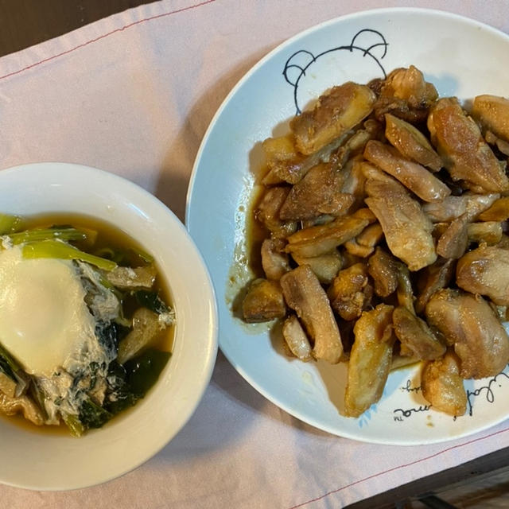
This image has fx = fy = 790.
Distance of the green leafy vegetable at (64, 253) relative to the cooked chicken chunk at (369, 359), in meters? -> 0.17 meters
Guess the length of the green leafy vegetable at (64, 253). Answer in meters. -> 0.05 meters
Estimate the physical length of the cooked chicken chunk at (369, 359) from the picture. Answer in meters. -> 0.06 meters
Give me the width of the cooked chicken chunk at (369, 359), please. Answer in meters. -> 0.02 meters
